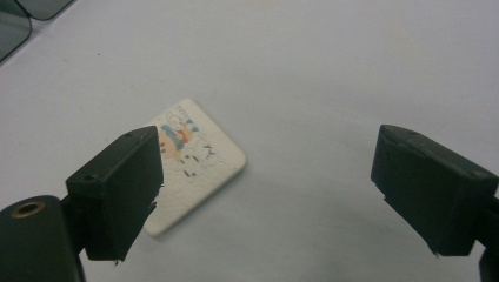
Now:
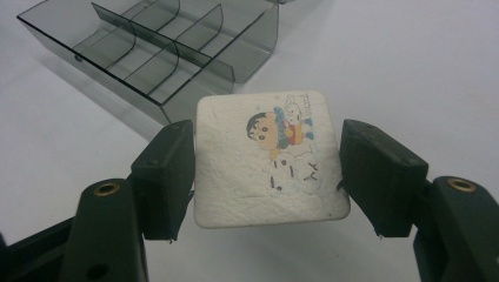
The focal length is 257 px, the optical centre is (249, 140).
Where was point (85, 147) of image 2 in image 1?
out of view
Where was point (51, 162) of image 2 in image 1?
out of view
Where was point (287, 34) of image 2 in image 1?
out of view
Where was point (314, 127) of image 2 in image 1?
moved
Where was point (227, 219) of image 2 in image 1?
moved
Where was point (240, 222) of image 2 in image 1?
moved
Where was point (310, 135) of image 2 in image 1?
moved
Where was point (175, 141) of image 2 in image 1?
on the gripper
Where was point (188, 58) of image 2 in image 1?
out of view
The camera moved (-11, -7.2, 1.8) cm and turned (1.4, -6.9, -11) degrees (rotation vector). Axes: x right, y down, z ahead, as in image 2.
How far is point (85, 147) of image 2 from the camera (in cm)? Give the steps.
Same point in image 1: out of view, so can't triangulate
Depth by eye ~ 18.8 cm
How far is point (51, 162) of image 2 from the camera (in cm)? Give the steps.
Same point in image 1: out of view, so can't triangulate
Depth by eye ~ 18.3 cm
